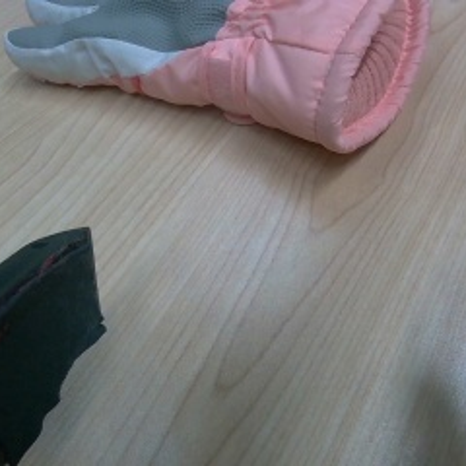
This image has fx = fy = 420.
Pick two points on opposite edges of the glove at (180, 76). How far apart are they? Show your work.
Actual size ≈ 17.6 cm
Edges: (35, 76), (414, 76)
Size in the image = 414 − 35 = 379 px
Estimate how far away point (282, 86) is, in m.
0.143
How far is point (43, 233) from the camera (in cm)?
15.7
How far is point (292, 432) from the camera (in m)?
0.108
